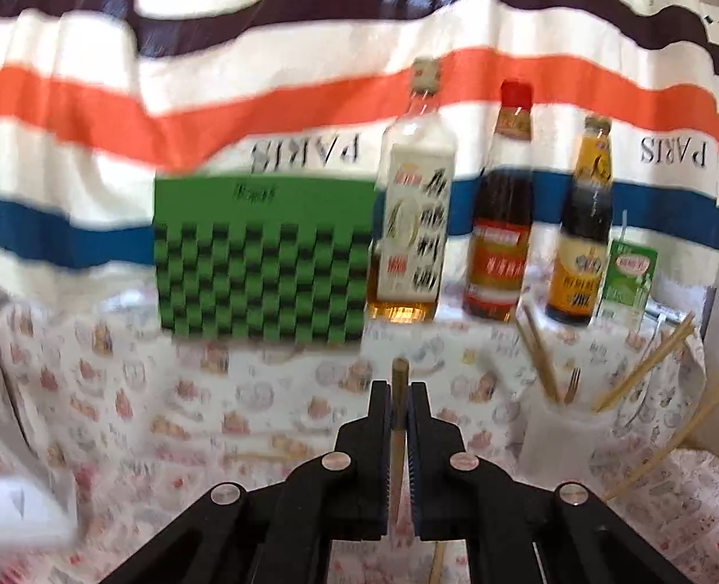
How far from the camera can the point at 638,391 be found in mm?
371

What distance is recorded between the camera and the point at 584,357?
337 millimetres

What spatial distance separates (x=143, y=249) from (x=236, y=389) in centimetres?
17.2

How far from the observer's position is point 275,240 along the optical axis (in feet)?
0.834

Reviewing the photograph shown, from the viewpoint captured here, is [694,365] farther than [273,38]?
Yes

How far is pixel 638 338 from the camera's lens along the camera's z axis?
1.130 ft

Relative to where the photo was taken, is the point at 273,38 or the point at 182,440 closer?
the point at 273,38

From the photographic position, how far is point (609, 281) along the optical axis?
36.6 centimetres

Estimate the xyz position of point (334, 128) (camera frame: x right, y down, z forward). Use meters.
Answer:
(-0.032, -0.184, 0.372)

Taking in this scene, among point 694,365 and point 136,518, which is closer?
point 136,518

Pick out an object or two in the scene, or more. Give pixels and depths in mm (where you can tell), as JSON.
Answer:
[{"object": "white holder", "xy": [564, 446], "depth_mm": 272}, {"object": "chopstick", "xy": [398, 435]}]

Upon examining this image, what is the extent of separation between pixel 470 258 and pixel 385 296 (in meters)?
0.102

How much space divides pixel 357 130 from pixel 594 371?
39.3 centimetres

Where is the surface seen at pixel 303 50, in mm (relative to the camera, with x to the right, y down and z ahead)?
(-58, -226, 276)

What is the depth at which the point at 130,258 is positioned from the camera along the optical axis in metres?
0.316

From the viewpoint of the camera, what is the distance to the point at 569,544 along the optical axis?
0.140ft

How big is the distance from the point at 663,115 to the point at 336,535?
1.785 ft

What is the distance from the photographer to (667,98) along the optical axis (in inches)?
10.95
